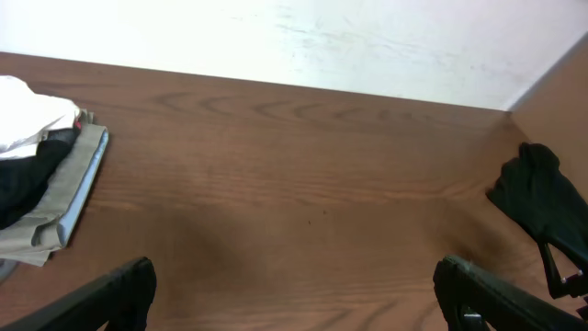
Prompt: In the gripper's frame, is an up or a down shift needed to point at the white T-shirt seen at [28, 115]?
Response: down

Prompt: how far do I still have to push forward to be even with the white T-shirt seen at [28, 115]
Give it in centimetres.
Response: 28.7

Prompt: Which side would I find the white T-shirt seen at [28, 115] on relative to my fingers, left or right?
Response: left

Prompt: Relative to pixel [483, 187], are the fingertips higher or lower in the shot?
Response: lower

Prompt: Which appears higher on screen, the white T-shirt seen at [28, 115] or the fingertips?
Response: the white T-shirt seen at [28, 115]

